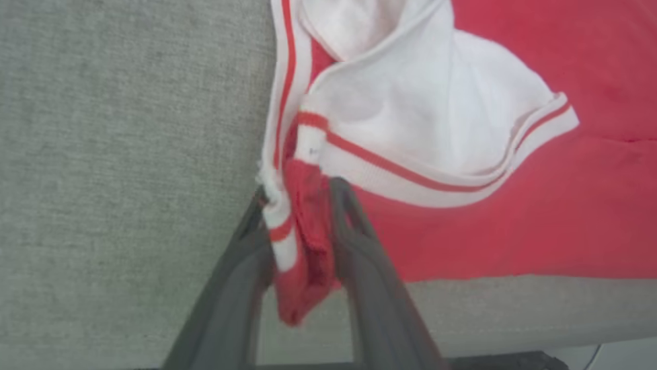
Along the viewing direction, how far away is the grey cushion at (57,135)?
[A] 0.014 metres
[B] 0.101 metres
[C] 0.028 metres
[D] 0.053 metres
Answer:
B
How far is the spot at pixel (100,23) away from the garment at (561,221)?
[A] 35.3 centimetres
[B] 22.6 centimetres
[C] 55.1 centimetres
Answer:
B
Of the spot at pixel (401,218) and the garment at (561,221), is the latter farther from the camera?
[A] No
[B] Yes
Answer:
B
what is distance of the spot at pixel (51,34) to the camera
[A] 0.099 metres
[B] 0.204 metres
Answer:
A
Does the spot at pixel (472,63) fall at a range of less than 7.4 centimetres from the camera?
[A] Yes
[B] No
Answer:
B
